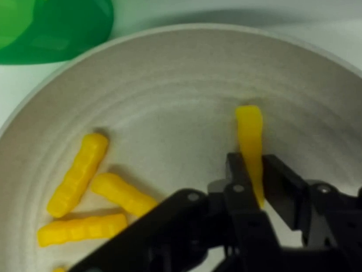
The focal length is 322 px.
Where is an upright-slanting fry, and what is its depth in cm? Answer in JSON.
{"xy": [78, 174], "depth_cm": 17.9}
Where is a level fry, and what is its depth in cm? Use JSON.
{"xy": [82, 229], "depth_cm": 18.2}
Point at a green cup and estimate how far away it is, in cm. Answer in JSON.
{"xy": [82, 32], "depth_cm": 14.8}
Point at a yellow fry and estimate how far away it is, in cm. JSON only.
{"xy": [249, 126], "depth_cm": 16.9}
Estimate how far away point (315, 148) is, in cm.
17.2
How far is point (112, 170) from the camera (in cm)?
18.8
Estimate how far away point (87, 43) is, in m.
0.16
